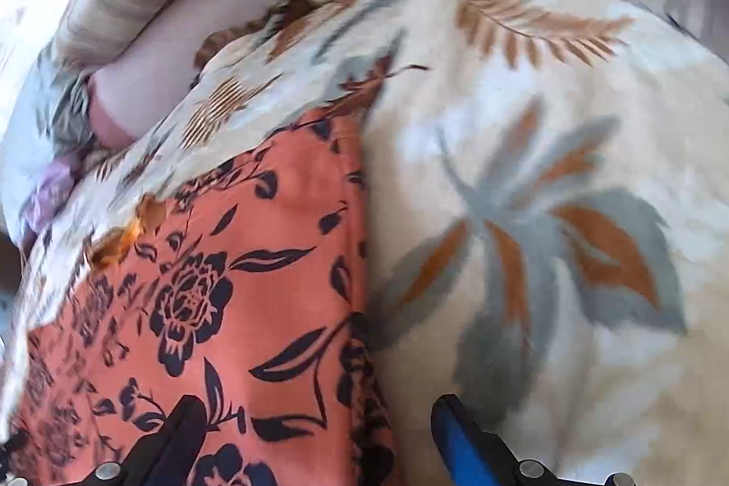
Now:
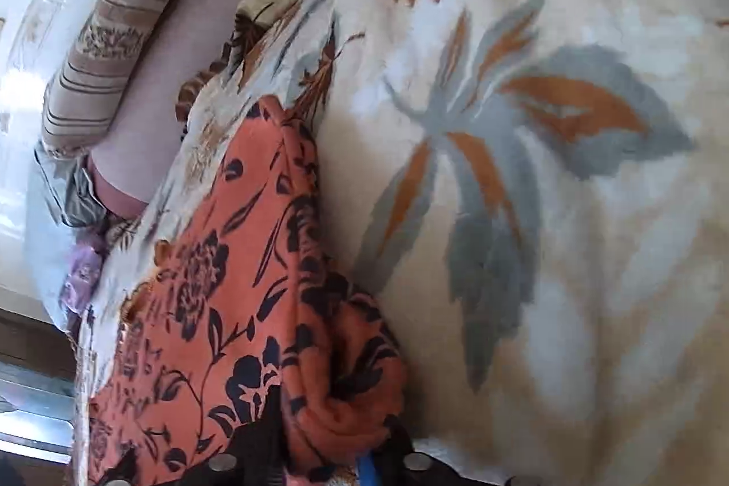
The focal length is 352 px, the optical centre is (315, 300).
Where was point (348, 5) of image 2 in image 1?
[418, 29]
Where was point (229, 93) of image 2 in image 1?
[257, 59]
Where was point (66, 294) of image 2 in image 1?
[29, 208]
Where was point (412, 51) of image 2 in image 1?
[474, 113]
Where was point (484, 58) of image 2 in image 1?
[547, 165]
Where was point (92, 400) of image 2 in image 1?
[34, 332]
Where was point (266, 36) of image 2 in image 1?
[313, 15]
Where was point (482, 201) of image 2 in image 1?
[502, 307]
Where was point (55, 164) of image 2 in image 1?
[56, 73]
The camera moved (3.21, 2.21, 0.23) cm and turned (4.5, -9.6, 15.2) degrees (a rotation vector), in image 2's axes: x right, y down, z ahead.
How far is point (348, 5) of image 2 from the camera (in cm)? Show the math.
In image 1: (418, 29)
Lens distortion: too large to triangulate
Depth by eye ~ 20.6 cm
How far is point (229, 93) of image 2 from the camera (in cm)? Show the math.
In image 1: (257, 59)
Lens distortion: too large to triangulate
Depth by eye ~ 43.1 cm
